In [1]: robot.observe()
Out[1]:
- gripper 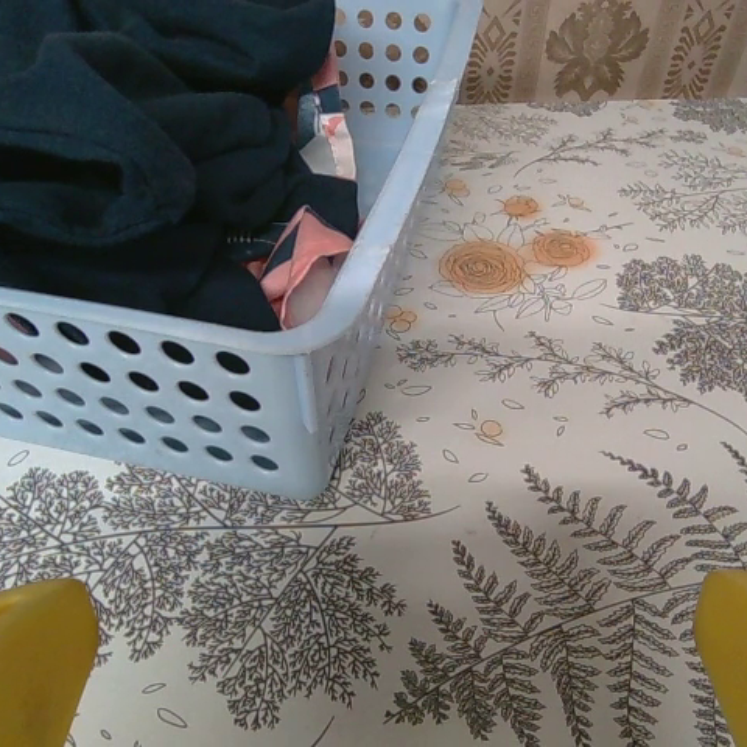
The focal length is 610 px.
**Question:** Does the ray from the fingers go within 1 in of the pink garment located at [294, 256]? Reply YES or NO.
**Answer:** NO

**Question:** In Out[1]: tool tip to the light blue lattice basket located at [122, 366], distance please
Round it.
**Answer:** 4 in

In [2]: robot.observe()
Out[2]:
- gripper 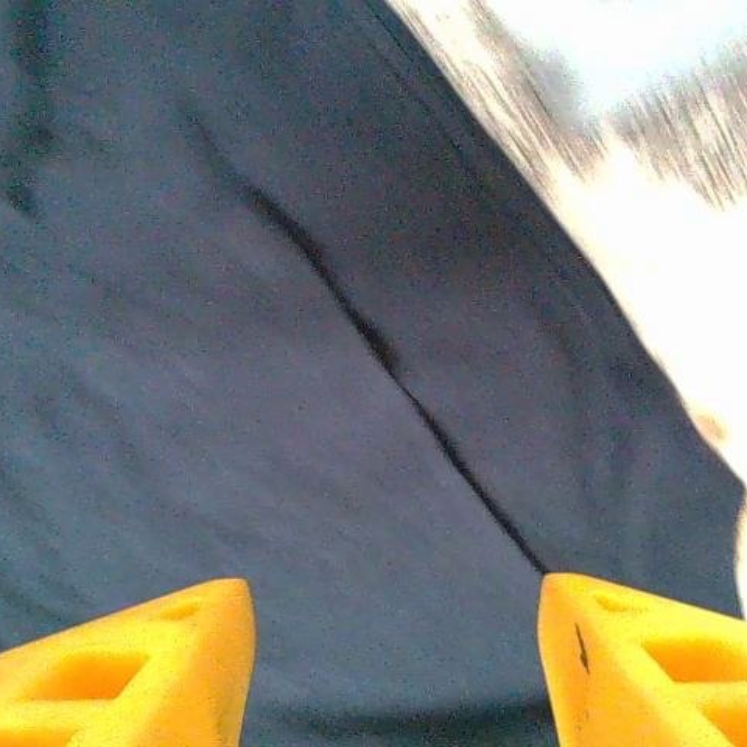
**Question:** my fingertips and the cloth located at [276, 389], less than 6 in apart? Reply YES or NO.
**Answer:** YES

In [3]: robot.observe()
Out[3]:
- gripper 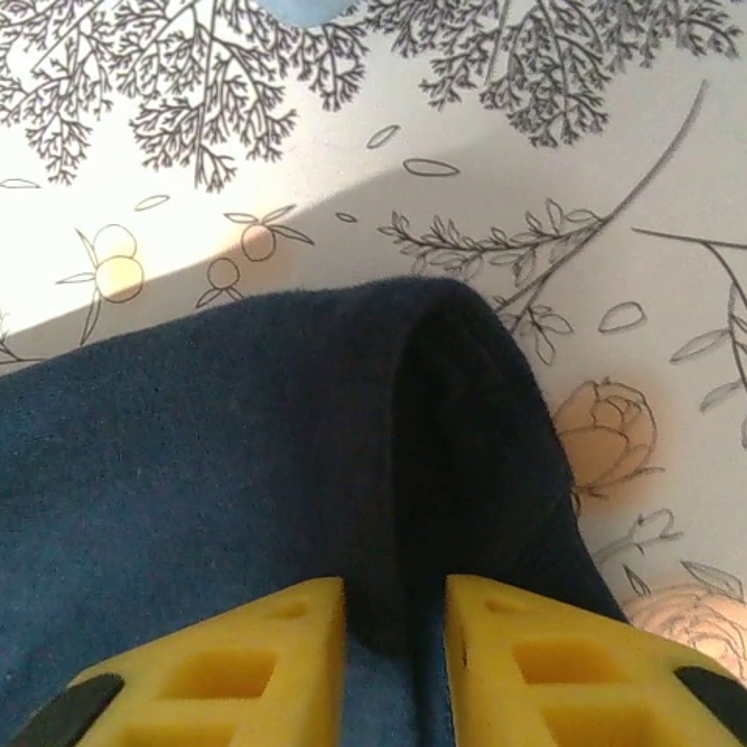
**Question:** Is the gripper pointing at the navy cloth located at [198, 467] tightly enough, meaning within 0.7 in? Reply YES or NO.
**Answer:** NO

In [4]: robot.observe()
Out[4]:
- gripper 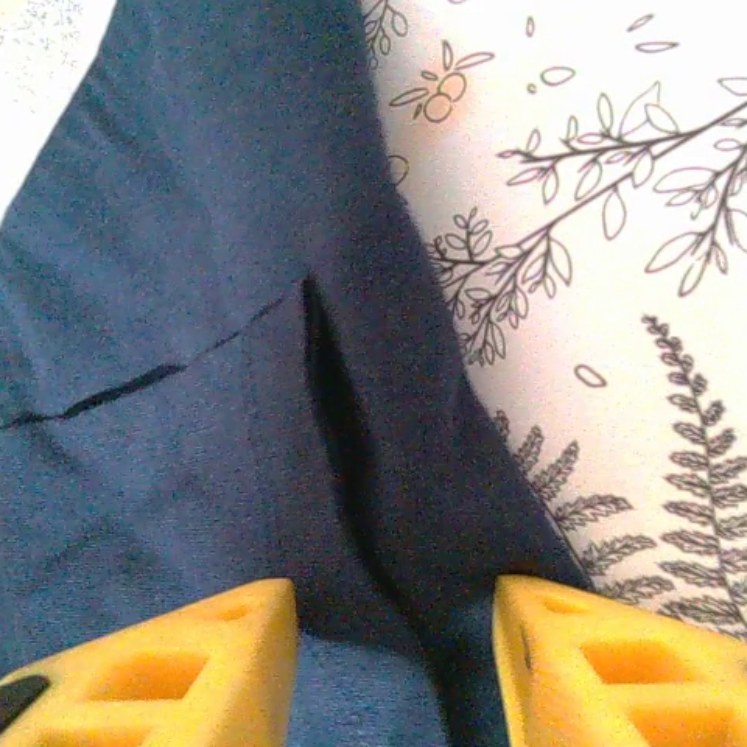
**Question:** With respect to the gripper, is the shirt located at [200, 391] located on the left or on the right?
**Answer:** left

